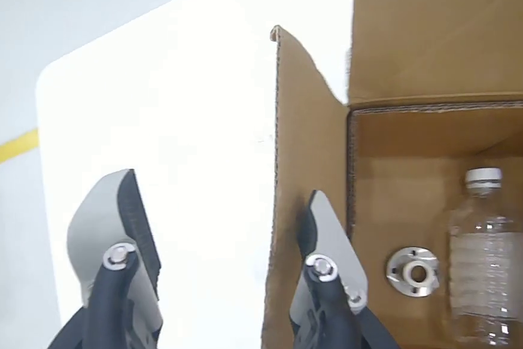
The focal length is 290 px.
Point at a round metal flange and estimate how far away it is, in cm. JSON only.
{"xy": [412, 273], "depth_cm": 30.7}
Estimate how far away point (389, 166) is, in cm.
32.7
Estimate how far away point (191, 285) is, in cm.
39.8
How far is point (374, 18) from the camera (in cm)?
18.3
